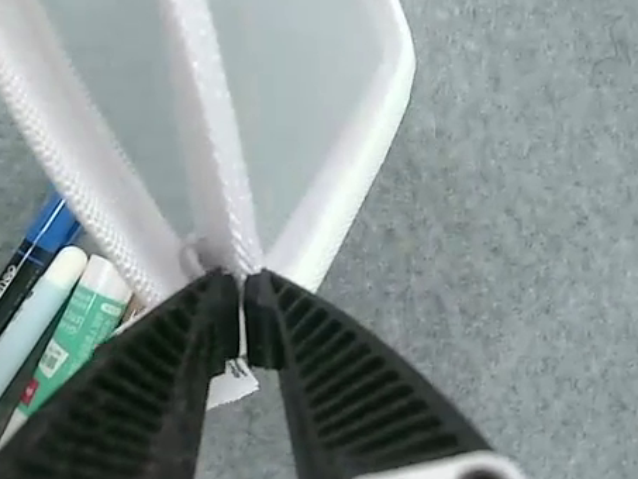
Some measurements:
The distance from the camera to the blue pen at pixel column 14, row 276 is 215 millimeters.
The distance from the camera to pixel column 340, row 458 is 85 millimeters.
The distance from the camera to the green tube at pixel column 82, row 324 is 219 millimeters.
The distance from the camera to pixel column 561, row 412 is 331 millimeters.
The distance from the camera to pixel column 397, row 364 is 102 millimeters.
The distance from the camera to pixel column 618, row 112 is 342 millimeters.
